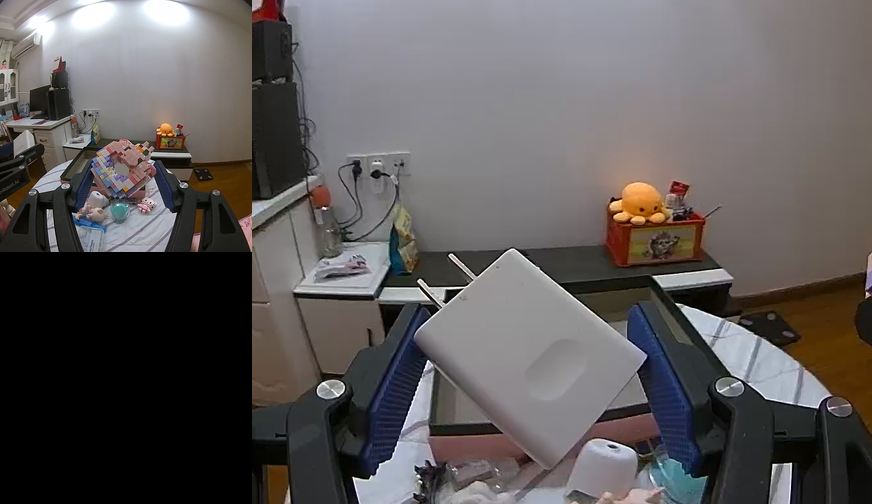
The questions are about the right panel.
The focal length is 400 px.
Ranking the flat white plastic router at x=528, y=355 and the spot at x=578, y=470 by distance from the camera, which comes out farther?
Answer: The spot at x=578, y=470
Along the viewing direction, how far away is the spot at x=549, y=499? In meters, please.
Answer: Around 0.291 m
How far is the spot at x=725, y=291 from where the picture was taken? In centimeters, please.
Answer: Around 132.5 cm
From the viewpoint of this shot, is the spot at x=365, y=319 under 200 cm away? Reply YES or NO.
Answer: YES
